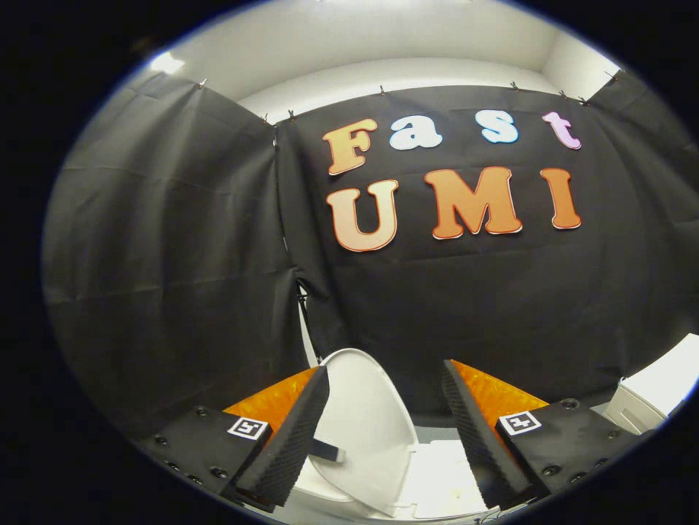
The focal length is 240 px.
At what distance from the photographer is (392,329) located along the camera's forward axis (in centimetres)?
109.8

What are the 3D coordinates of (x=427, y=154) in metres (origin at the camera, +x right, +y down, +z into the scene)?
(0.341, -0.588, 0.970)

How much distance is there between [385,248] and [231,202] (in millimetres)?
727

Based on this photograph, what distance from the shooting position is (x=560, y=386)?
2.298 feet

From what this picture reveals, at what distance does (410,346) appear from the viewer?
106.6 centimetres

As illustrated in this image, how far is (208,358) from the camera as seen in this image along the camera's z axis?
67.3 cm

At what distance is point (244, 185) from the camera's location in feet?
3.231

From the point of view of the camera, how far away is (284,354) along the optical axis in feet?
3.478

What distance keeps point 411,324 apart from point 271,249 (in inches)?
30.80

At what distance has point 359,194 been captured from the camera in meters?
1.098

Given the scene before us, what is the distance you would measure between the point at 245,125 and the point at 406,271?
1193mm

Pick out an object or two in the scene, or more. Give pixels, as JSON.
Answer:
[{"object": "toilet lid", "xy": [364, 423]}, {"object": "small square marker", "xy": [247, 427]}]

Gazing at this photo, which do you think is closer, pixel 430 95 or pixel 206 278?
pixel 206 278

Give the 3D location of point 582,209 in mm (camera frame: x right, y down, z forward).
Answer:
(1050, -308, 674)

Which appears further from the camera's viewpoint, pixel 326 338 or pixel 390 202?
pixel 326 338

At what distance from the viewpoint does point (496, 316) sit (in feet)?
2.832

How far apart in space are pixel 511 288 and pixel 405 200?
2.105ft

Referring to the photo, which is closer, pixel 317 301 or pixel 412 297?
pixel 412 297
